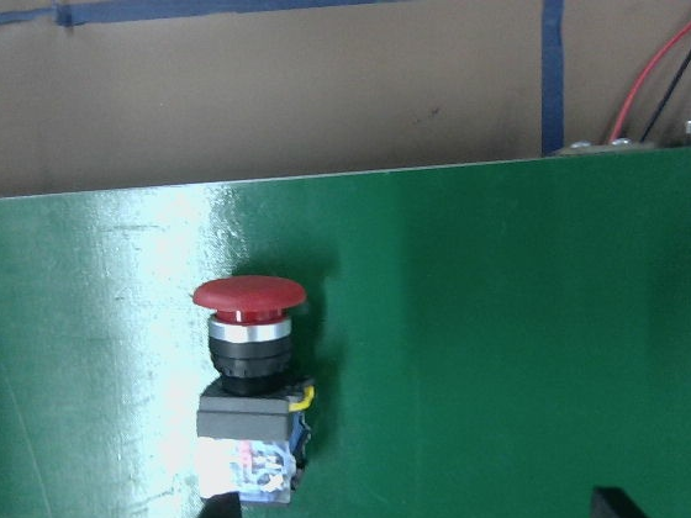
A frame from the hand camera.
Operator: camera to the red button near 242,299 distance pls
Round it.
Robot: 8 in
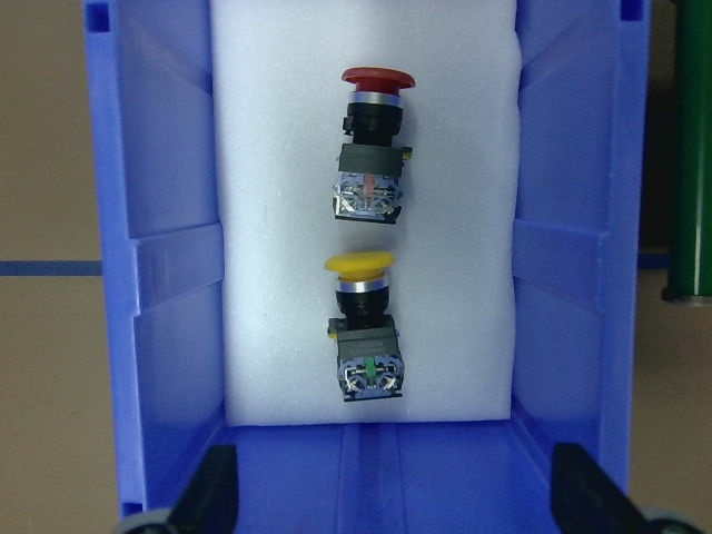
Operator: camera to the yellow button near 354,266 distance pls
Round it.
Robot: 11 in
